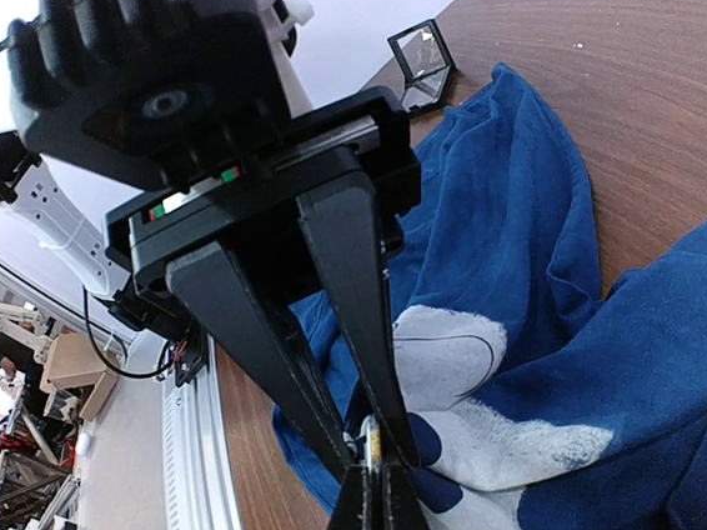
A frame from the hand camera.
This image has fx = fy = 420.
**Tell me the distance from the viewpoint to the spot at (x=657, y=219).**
Estimated at 20.6 centimetres.

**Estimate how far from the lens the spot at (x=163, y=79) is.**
Its depth is about 5.7 centimetres.

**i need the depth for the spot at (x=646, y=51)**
The camera is 26.9 centimetres from the spot at (x=646, y=51).

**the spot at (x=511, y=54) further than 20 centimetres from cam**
yes

